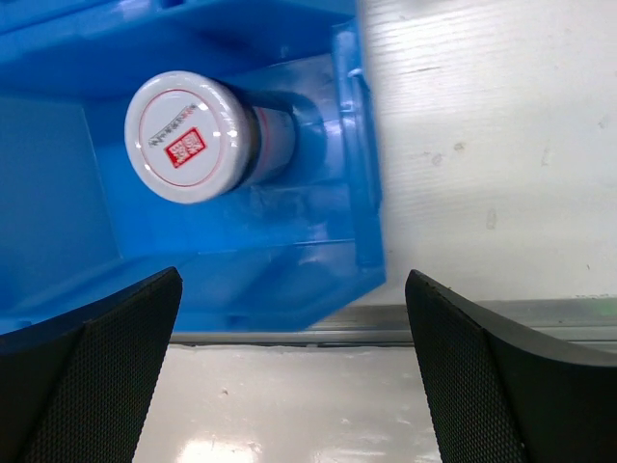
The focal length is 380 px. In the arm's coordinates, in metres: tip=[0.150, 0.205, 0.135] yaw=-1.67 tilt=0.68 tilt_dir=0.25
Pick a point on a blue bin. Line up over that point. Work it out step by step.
Blue bin: pixel (273, 256)
Where the gripper would land: (346, 218)
Offset right in the image ≈ -0.046 m
Offset up in the image ≈ -0.025 m
Image right, in the arm's axes = (cos(yaw), sin(yaw)) = (cos(-1.67), sin(-1.67)) = (-0.099, -0.995)
Image up, in the arm's axes = (-sin(yaw), cos(yaw)) = (0.995, -0.099)
Move = offset right · image right + offset up · image up = -0.046 · (-0.099, -0.995) + (-0.025) · (0.995, -0.099) = (-0.020, 0.048) m
Target = tip + move = (0.150, 0.205) + (-0.020, 0.048) = (0.130, 0.253) m
Distance to move = √((-0.020)² + 0.048²) = 0.052 m
Lined up before moving (within 0.02 m)? 0.052 ≥ 0.02, so no
